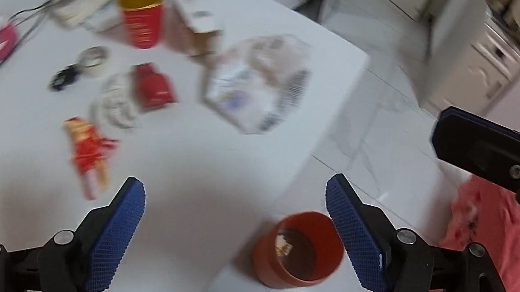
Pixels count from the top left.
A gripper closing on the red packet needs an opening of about 4.7 cm.
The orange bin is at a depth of 88.5 cm.
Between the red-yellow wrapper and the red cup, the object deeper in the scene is the red cup.
